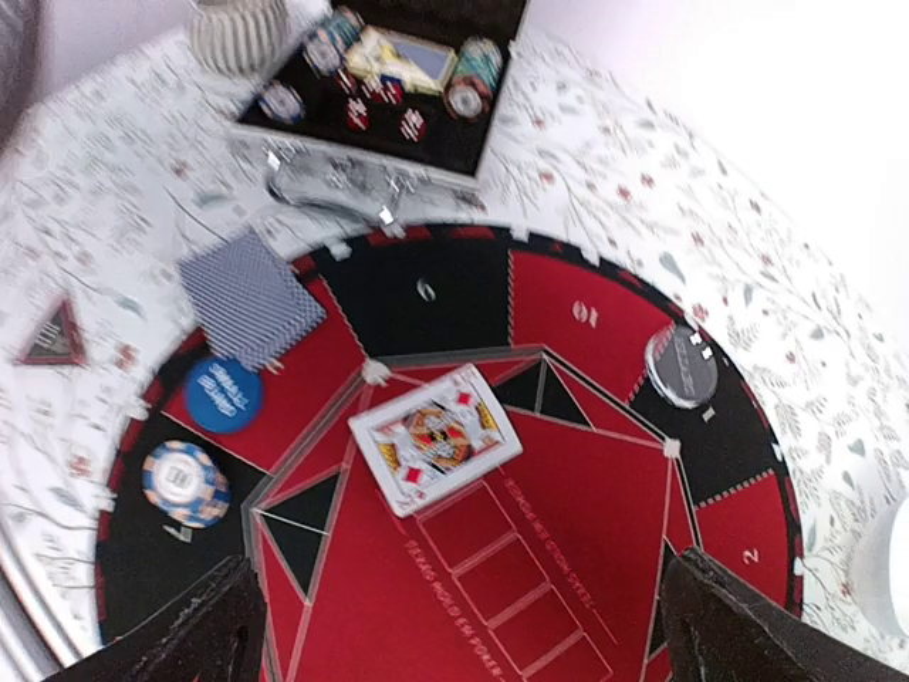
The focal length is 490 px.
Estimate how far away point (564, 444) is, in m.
0.290
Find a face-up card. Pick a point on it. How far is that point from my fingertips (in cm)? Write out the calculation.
Where the fingertips would meet: at (463, 585), depth ≈ 9.3 cm
Face-up card: at (431, 441), depth ≈ 27.5 cm
Forward = object depth - fingertip depth = 27.5 - 9.3 = 18.2 cm
Right of the fingertips ≈ -1.6 cm
Down from the fingertips ≈ 0.7 cm
Distance = √(forward² + right² + down²) = √(18.2² + (-1.6)² + 0.7²) = 18.3 cm
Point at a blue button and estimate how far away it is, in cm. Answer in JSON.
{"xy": [222, 394], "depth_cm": 26.0}
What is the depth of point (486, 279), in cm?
33.2
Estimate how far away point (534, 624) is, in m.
0.239
